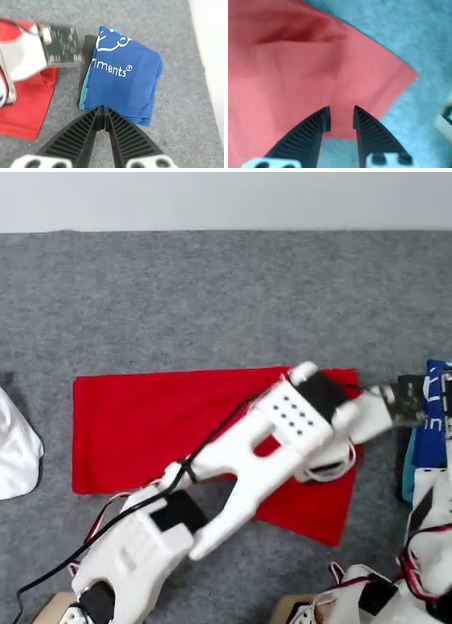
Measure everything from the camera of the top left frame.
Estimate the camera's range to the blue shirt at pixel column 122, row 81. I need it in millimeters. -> 299 mm
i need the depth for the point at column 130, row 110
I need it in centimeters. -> 29.9 cm
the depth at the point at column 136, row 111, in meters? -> 0.301 m
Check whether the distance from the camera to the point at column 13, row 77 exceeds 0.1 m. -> yes
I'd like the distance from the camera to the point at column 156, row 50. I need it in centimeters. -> 43.5 cm
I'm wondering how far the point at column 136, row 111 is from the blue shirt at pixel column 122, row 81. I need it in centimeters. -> 6.5 cm
